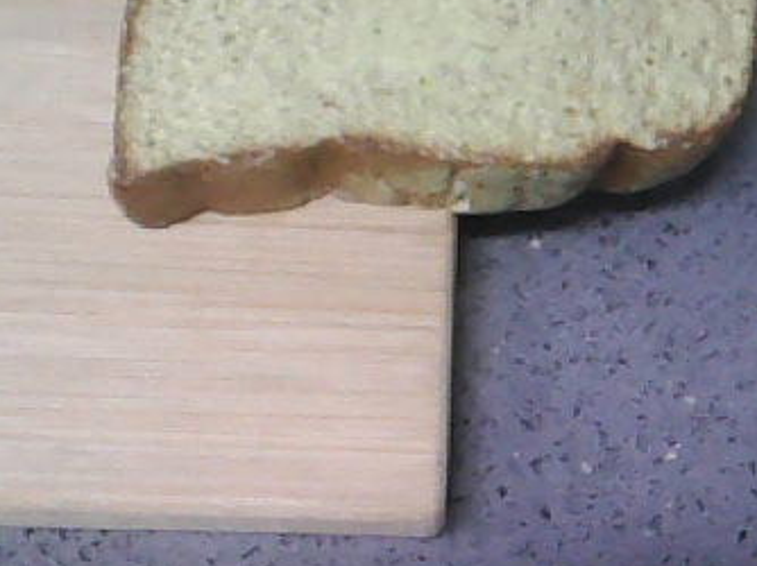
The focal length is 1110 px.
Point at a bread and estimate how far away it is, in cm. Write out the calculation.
Pixel: (468, 23)
Endpoints: (125, 31), (753, 31)
Span in the image = 753 - 125 = 628 px
True span ≈ 13.7 cm
Distance from the camera = focal length · true span / span in the image = 1110 · 13.7 / 628 = 24.2 cm
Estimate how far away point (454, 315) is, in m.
0.253
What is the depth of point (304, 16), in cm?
24.3
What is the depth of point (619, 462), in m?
0.241
